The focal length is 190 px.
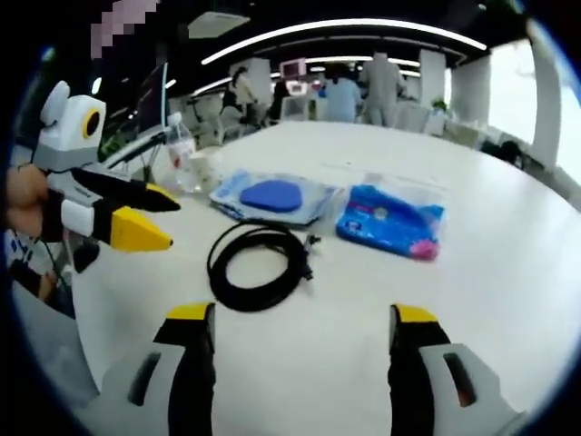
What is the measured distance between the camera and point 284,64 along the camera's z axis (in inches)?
99.34

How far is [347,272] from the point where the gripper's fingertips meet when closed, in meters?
0.073

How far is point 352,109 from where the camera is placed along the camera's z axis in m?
2.110

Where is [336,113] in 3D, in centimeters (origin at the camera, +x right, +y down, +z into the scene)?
(47.4, -138.7, 215.4)

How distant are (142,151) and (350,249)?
23.94 inches

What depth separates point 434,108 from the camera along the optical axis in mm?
2208

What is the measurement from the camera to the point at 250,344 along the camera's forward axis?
0.135m

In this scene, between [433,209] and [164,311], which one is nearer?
[164,311]

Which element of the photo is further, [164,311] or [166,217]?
[166,217]

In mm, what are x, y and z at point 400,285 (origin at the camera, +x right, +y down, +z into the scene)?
(102, 65, 167)

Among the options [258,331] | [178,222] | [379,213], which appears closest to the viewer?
[258,331]

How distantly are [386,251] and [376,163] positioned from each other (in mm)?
277

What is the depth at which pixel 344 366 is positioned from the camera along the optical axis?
0.115m

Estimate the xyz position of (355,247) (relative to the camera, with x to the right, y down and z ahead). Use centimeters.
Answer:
(6.5, 3.0, 21.6)

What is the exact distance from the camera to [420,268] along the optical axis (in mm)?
179

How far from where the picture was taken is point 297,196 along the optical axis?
0.951ft

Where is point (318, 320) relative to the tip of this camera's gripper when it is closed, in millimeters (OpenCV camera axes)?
(5, 31, 24)

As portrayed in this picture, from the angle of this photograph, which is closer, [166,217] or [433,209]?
[433,209]

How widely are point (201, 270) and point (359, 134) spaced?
690 mm

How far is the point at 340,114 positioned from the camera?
2146 millimetres

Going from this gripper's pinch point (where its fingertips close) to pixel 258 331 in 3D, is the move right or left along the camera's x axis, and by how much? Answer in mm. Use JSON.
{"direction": "left", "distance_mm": 47}

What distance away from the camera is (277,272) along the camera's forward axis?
0.651ft

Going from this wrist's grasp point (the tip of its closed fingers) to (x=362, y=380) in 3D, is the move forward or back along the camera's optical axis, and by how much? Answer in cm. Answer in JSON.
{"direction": "back", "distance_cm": 2.5}

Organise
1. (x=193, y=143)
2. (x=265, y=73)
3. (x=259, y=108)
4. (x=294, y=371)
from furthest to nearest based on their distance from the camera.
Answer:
(x=265, y=73), (x=259, y=108), (x=193, y=143), (x=294, y=371)

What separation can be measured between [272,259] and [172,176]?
1.643 ft

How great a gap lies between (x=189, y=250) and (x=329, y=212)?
0.207 meters

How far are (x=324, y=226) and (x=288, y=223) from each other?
49 mm
